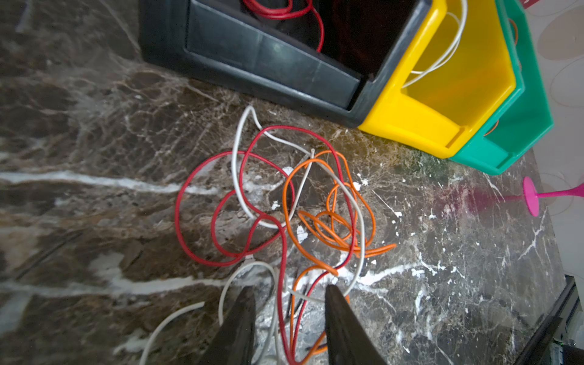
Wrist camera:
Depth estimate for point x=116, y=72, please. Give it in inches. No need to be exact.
Around 4 in
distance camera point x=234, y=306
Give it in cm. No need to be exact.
Around 8 cm
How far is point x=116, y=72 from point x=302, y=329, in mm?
Around 163 mm
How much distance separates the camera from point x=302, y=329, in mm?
Around 124 mm
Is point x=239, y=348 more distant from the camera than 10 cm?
No
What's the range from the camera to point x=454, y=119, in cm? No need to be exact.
Around 18 cm
